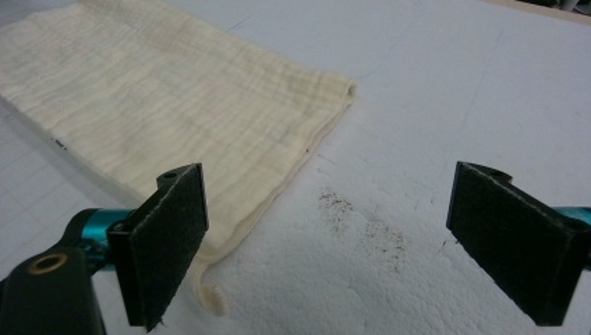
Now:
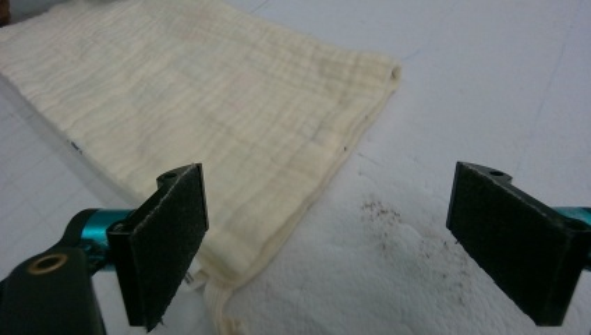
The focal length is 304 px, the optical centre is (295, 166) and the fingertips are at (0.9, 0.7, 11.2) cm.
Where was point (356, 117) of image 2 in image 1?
[317, 125]
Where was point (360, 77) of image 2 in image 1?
[322, 93]
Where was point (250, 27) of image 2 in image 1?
[227, 44]
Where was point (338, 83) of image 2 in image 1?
[303, 96]
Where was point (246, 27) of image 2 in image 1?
[223, 44]
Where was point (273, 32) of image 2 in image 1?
[248, 51]
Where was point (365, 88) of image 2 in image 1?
[326, 102]
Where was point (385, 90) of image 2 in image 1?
[342, 103]
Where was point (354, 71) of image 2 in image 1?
[317, 88]
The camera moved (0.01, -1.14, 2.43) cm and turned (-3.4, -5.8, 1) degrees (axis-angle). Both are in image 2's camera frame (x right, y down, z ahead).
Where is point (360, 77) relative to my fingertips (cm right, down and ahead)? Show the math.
Same point in image 1: (322, 93)
Lens distortion: small
With the camera's turn undone = (322, 93) rotated by (3.4, 5.8, -1) degrees = (353, 72)
Disparity in x = 353 - 360 = -7 px, too small to triangulate
Estimated depth ≈ 16.6 cm
Right of the camera = (x - centre x) · depth / focal length = (360 - 295) · 16.6 / 304 = 3.5 cm
Down from the camera = (y - centre y) · depth / focal length = (77 - 166) · 16.6 / 304 = -4.9 cm
From the fingertips = (right, down, depth) - fingertips = (3.5, -4.9, 16.6) - (0.9, 0.7, 11.2) = (2.6, -5.6, 5.4) cm
If I closed now, would that point be between the fingertips? no
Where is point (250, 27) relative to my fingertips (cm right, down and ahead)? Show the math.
Same point in image 1: (227, 44)
Lens distortion: small
With the camera's turn undone = (227, 44) rotated by (3.4, 5.8, -1) degrees = (255, 26)
Disparity in x = 255 - 250 = 5 px, too small to triangulate
Estimated depth ≈ 20.3 cm
Right of the camera = (x - centre x) · depth / focal length = (250 - 295) · 20.3 / 304 = -3.0 cm
Down from the camera = (y - centre y) · depth / focal length = (27 - 166) · 20.3 / 304 = -9.3 cm
From the fingertips = (right, down, depth) - fingertips = (-3.0, -9.3, 20.3) - (0.9, 0.7, 11.2) = (-3.9, -10.0, 9.1) cm
If I closed now, would that point be between the fingertips? no
